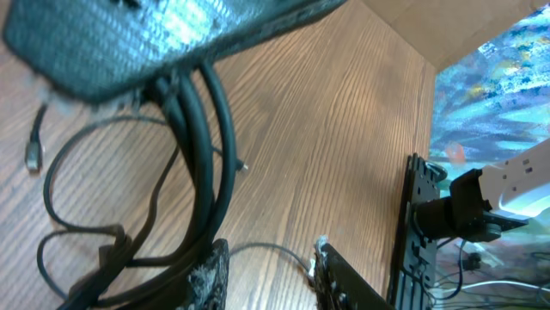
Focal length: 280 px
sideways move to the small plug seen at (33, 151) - Left: 24.8 cm
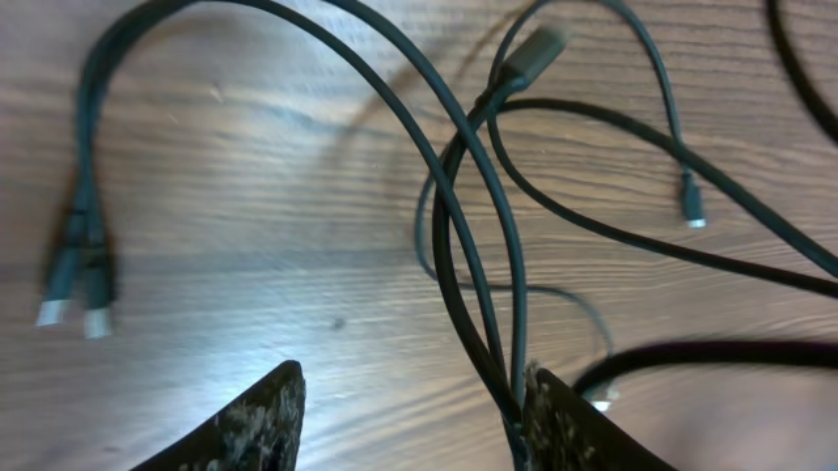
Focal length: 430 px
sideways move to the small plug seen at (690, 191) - Right: 19.1 cm
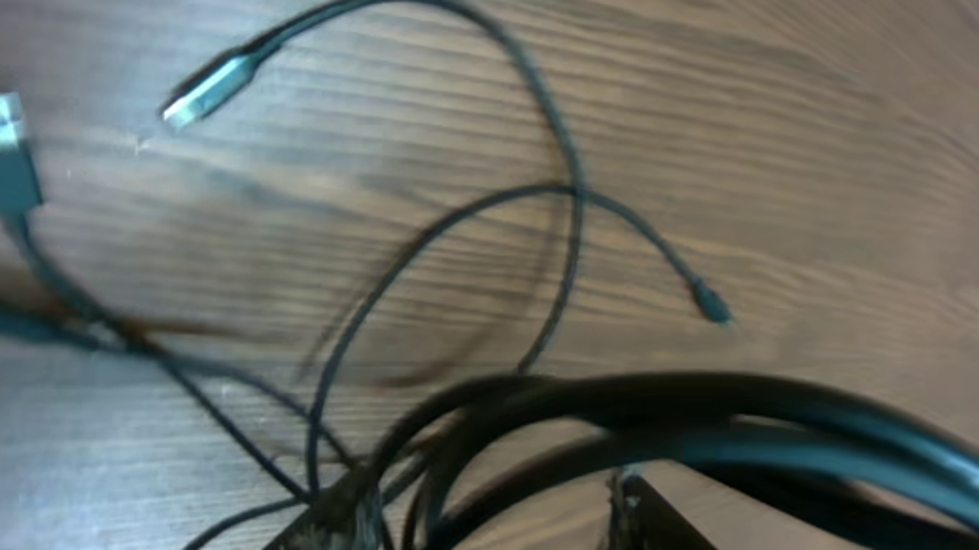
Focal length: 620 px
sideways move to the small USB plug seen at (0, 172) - Left: 13.9 cm
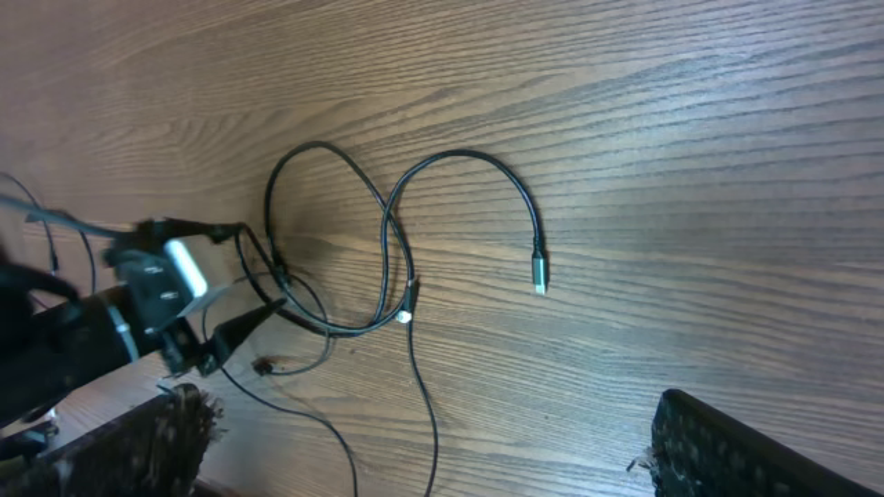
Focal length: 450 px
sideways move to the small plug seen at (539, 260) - Right: 7.2 cm
